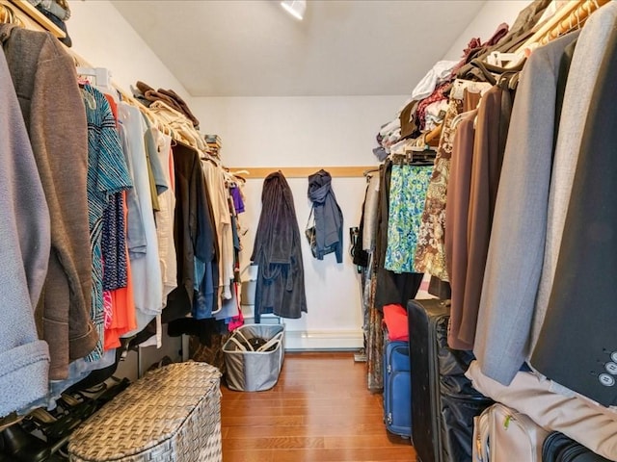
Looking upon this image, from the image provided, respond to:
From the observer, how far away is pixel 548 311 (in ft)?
1.35

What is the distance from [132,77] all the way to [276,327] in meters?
2.05

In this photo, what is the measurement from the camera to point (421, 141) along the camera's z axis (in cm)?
156

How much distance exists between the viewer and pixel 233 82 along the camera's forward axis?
2332mm

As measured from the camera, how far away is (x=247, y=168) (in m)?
2.61

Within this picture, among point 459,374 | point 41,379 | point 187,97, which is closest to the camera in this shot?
point 41,379

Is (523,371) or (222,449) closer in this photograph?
(523,371)

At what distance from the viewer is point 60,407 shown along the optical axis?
118 cm

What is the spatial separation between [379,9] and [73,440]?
2314 mm

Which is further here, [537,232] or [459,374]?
[459,374]

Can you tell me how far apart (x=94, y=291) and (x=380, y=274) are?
1.47 meters

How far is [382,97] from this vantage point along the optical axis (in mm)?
2594

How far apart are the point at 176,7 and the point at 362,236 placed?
1863 millimetres

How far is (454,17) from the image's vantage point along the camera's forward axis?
162cm

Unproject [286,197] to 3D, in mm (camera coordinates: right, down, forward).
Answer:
(-191, -294, 2486)

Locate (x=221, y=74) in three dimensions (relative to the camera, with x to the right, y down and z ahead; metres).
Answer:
(-0.69, -1.23, 2.21)

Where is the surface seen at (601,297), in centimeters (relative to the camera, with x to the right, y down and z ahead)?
(39, 9, 37)

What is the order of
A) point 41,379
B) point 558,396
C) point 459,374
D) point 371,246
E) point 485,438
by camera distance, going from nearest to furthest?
point 41,379
point 558,396
point 485,438
point 459,374
point 371,246

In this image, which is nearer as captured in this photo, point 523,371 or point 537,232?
point 537,232

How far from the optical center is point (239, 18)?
5.32ft

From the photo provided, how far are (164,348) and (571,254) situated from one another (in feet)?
7.75

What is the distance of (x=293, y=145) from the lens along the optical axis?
2.62 metres

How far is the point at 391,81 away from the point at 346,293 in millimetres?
1889
